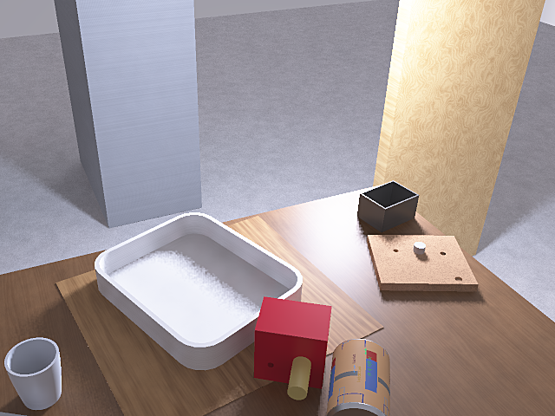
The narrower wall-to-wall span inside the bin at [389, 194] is 6.1 centimetres.
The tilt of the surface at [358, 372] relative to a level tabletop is 8 deg.
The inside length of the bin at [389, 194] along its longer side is 8.4 centimetres.
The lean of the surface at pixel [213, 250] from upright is 90 deg.
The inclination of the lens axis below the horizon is 32 deg.
